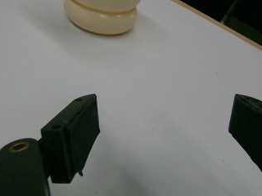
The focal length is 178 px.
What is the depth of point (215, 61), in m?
0.284
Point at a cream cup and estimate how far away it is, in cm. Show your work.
Location: (101, 14)
Opposite edges: (68, 17), (136, 17)
Span in pixels = 136 - 68 = 68 px
Actual span ≈ 9.1 cm
Distance = focal length * actual span / span in pixels = 178 * 9.1 / 68 = 23.8 cm
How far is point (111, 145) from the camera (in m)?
0.150
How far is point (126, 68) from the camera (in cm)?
21.6
